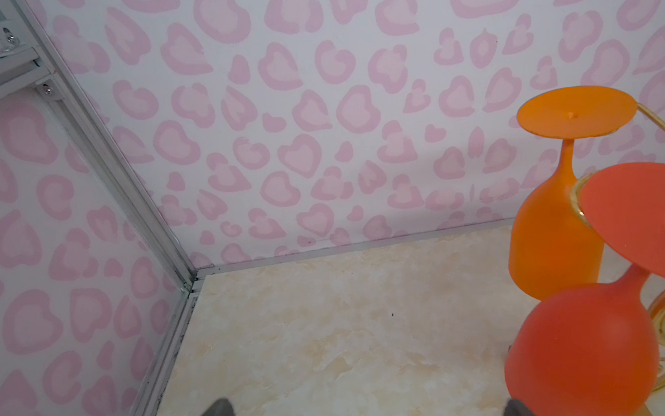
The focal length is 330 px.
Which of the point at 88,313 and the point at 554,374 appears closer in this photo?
the point at 554,374

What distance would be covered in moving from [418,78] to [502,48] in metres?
0.129

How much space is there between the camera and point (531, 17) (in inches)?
18.18

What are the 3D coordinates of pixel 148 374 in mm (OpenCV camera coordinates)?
(-314, 269, 589)

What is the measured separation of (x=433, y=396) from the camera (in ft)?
1.355

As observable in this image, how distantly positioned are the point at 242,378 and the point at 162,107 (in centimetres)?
40.1

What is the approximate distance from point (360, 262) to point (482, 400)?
0.979 ft

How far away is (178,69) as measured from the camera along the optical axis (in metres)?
0.512

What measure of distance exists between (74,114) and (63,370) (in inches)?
12.92

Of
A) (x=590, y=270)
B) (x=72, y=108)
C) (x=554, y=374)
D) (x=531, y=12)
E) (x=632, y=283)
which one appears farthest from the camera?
(x=72, y=108)

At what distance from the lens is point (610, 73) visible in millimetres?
496

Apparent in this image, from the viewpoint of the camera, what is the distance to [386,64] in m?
0.502

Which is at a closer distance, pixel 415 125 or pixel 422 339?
pixel 422 339

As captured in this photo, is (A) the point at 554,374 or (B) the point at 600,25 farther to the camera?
(B) the point at 600,25

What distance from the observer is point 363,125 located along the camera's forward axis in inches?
21.75

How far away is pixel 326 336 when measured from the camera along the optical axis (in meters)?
0.519

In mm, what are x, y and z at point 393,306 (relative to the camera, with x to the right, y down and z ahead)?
(102, 153, 534)

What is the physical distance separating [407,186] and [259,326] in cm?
34.7

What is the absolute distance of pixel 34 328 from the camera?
439mm

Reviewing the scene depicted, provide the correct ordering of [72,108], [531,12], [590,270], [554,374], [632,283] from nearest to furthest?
[632,283] → [554,374] → [590,270] → [531,12] → [72,108]

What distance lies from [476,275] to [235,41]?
0.502 m

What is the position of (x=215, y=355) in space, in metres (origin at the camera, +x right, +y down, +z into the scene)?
(-0.185, 0.221, 0.538)

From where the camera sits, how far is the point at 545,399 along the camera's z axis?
0.198 metres
